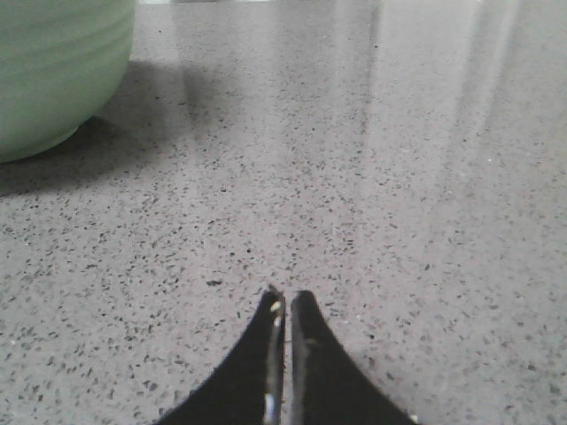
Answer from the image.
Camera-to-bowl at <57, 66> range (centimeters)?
20.6 centimetres

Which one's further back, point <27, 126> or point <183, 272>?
point <27, 126>

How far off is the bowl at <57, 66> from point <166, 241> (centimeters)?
9.8 centimetres

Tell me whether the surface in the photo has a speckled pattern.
Yes, the surface is covered in speckles.

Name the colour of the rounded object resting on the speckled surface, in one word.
Green

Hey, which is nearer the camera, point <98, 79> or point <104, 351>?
point <104, 351>

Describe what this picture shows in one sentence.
A close-up view of a speckled, pale grey-pink surface with part of a rounded, light green object at the upper left and dark gripper fingers at the bottom.

